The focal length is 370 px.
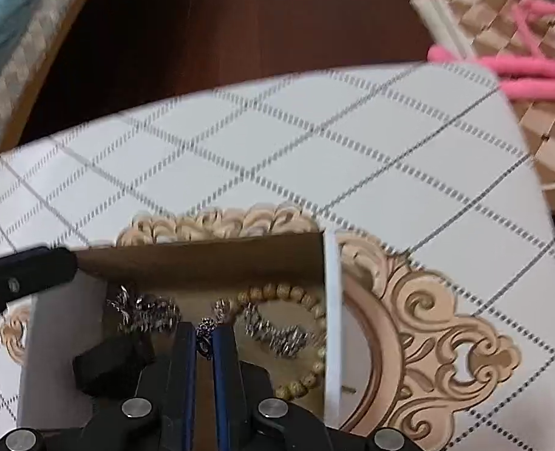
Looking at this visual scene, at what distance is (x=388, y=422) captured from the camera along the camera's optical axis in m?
0.19

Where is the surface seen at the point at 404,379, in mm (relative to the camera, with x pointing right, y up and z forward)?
(78, -88, 201)

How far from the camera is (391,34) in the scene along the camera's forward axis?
2.993 feet

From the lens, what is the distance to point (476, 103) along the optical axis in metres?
0.26

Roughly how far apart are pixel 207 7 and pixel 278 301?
1232 millimetres

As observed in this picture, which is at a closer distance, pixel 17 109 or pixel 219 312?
pixel 219 312

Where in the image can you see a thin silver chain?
[204,332]

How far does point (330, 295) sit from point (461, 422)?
0.12 metres

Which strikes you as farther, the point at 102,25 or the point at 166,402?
the point at 102,25

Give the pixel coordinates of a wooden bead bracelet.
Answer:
[282, 297]

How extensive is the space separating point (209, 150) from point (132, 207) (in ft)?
0.26

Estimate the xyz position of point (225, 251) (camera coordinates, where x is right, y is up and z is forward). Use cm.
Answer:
(-2.7, -1.4, 19.6)

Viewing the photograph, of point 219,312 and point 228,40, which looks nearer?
point 219,312

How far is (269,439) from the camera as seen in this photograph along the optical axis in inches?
2.76

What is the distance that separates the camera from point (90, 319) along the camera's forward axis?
23.8 cm

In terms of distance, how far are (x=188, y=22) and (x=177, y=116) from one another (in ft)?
3.34

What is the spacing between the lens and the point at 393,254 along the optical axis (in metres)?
0.23

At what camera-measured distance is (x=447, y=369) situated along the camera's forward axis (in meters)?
0.20

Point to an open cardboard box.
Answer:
(332, 306)

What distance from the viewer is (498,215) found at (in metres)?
0.22
